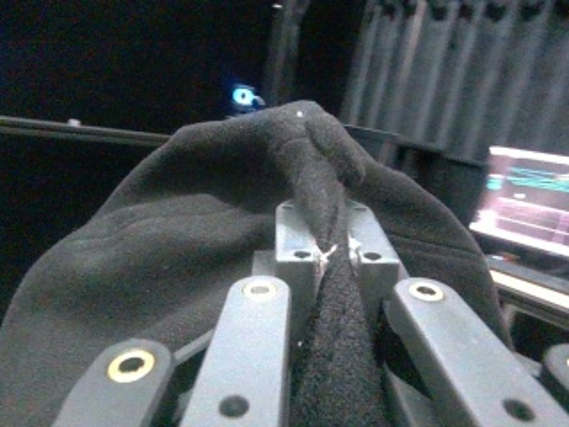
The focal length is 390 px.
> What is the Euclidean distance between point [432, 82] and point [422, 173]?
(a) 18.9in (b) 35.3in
(a)
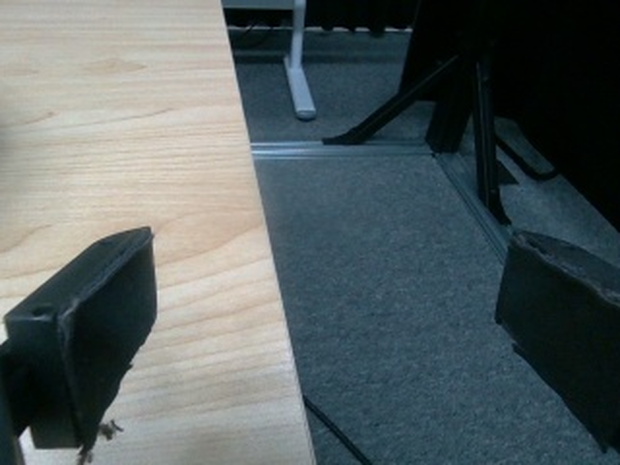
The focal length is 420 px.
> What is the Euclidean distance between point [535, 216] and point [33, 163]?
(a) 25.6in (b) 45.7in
(b)
